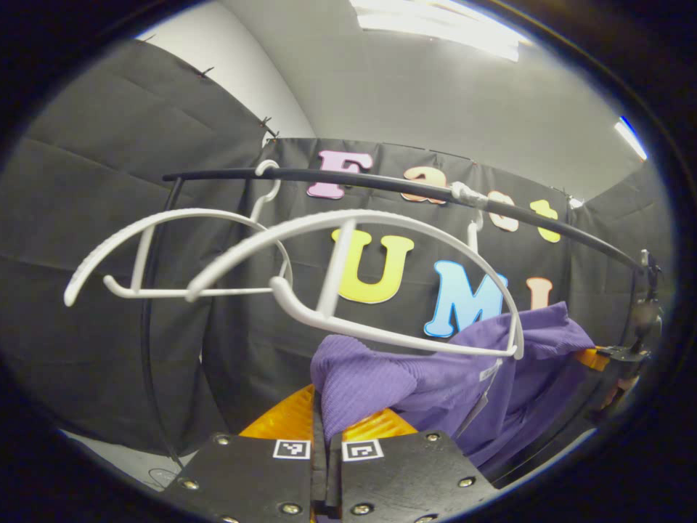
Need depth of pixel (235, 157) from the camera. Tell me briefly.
101.0 cm, roughly.
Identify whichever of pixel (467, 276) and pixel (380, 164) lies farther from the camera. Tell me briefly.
It would be pixel (380, 164).
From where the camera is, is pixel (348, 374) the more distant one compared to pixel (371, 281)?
no
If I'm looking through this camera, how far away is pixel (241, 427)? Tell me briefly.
Pixel (241, 427) sits about 76.9 cm away.
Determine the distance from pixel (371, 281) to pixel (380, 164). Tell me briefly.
Estimated: 69.3 cm.
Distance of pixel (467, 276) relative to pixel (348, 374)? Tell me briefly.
Somewhere around 92.0 cm.
